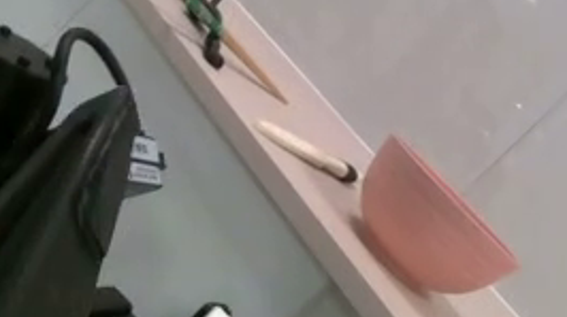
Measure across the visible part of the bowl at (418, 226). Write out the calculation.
Actual span ≈ 12.8 cm
Endpoints: (365, 173), (481, 288)
Apparent span = sqrt((481 - 365)^2 + (288 - 173)^2) = 163 px
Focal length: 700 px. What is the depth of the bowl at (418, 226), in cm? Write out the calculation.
Distance = focal length * actual span / apparent span = 700 * 12.8 / 163 = 55.0 cm
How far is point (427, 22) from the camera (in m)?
1.238
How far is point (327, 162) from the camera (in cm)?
60.5
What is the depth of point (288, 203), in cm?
49.3
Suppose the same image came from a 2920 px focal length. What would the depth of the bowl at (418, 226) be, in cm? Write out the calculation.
Distance = focal length * actual span / apparent span = 2920 * 12.8 / 163 = 229.3 cm
